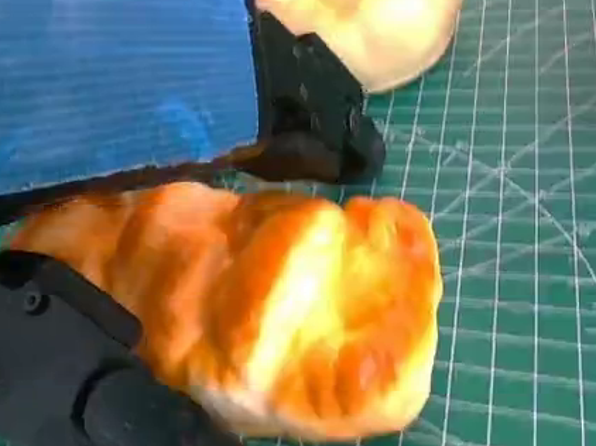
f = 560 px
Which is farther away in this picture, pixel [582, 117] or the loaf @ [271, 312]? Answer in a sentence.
It would be pixel [582, 117].
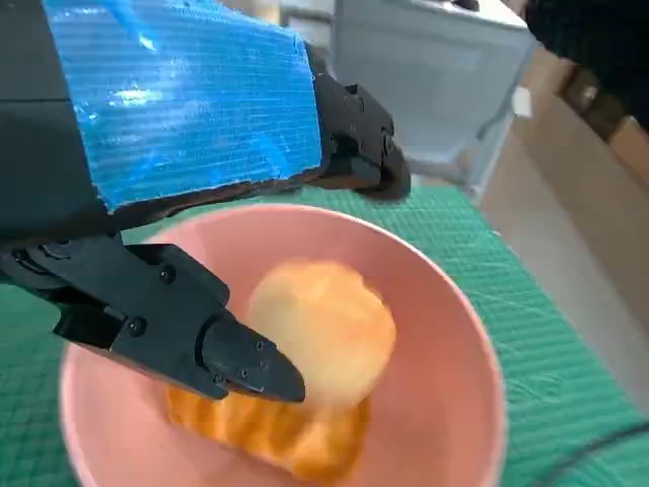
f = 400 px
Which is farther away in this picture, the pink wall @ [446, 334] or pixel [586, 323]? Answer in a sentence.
It would be pixel [586, 323].
